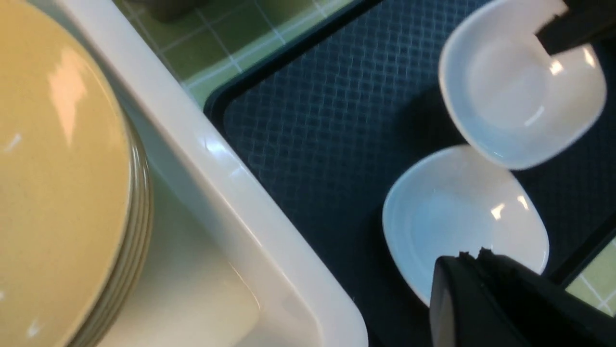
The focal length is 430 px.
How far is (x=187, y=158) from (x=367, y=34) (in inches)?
9.45

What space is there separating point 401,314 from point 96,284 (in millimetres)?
229

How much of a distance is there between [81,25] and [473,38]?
0.292 m

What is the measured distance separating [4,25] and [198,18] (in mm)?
169

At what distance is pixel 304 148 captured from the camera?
1.194 ft

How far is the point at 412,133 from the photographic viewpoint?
0.381 metres

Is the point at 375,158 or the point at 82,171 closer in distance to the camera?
the point at 82,171

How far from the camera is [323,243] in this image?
1.143ft

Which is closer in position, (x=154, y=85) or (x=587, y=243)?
(x=154, y=85)

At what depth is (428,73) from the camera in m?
0.397

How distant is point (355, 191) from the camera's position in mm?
362

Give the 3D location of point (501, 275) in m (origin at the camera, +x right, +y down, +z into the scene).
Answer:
(0.044, 0.022, 0.100)

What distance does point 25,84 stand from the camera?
0.253m

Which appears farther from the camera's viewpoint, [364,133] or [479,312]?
[364,133]

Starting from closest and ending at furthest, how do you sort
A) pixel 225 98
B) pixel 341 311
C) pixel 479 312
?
pixel 479 312
pixel 341 311
pixel 225 98

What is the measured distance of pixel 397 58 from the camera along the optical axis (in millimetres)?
395

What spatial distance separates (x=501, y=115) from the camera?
14.77 inches

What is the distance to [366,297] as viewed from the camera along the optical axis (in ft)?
1.125

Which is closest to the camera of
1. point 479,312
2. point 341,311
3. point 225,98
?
point 479,312

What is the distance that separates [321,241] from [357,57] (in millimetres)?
168

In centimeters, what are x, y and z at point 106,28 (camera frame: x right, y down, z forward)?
(-10.5, -7.8, 22.6)

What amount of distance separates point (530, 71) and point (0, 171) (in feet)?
1.342

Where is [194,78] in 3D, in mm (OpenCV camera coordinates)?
(-97, -85, 368)
